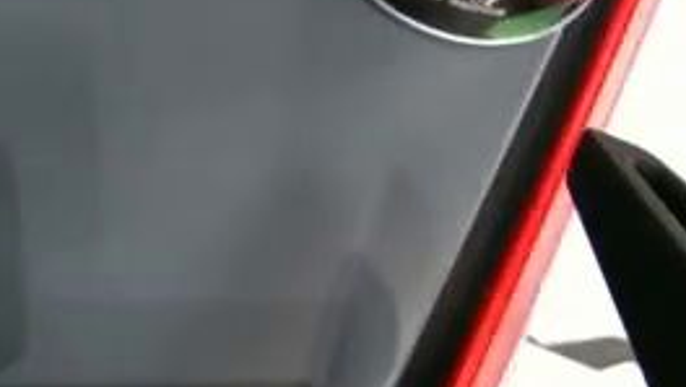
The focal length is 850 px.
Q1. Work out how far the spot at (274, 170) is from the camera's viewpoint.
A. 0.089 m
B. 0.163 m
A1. B.

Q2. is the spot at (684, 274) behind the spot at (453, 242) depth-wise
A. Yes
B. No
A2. B.

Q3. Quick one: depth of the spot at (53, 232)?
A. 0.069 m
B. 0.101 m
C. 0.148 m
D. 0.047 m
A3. C.

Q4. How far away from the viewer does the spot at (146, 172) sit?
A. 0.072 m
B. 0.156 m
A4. B.

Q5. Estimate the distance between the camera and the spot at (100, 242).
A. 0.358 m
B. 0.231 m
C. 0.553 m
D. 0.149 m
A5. D.

